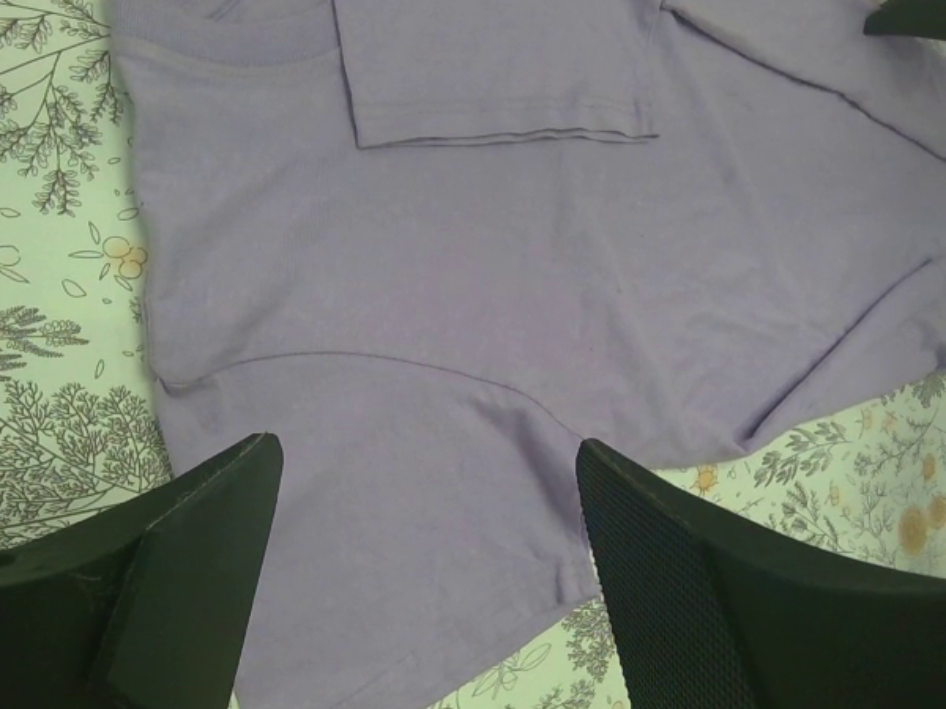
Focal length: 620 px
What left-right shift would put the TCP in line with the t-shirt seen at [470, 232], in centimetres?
Around 2.1 centimetres right.
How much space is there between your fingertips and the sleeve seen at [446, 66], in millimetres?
235 millimetres.
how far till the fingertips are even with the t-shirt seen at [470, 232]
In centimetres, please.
The t-shirt seen at [470, 232]: 17.1 centimetres.
